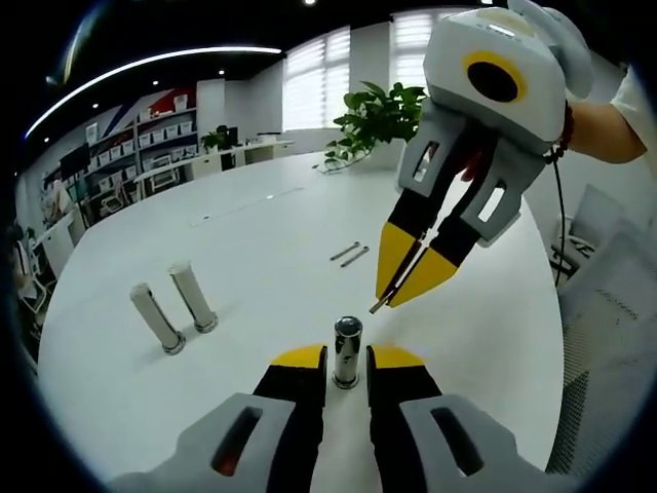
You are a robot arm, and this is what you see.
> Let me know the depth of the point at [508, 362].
Approx. 12.8 cm.
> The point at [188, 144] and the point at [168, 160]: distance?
Approx. 120.0 cm.
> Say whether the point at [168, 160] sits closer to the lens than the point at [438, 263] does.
No.
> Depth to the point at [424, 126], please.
Approx. 10.6 cm.
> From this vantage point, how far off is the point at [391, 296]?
Approx. 12.9 cm.
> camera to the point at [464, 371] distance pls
Approx. 13.1 cm.
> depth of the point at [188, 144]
Approx. 346.3 cm.
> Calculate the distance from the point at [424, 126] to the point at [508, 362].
Approx. 19.5 cm.
